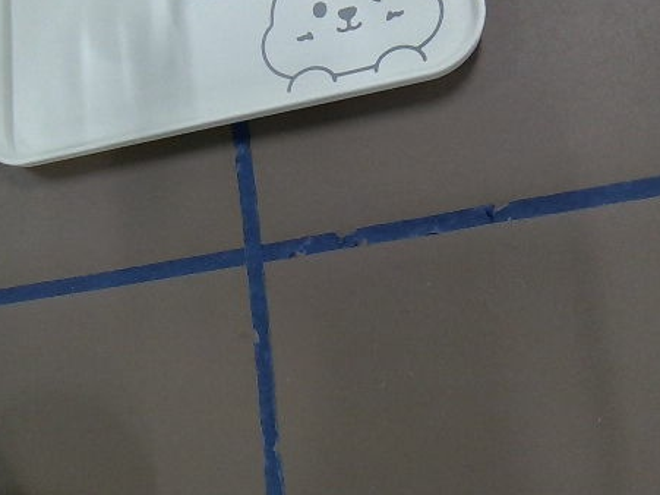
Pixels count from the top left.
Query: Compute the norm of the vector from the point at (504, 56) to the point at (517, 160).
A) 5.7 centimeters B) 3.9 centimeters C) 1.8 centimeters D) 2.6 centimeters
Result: A
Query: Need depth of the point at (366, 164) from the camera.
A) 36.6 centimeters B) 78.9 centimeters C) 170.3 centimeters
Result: A
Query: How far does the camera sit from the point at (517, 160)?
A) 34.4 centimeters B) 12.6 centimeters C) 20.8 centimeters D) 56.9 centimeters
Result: A
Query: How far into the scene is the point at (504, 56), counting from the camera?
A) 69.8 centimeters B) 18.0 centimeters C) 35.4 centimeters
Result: C
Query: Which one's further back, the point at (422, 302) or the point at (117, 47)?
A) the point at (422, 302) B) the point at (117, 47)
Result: B
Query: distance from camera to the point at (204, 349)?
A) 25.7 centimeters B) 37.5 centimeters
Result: B
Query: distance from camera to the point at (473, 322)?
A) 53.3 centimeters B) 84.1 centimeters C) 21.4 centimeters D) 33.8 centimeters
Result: D
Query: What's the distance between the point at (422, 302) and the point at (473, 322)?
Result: 2.8 centimeters
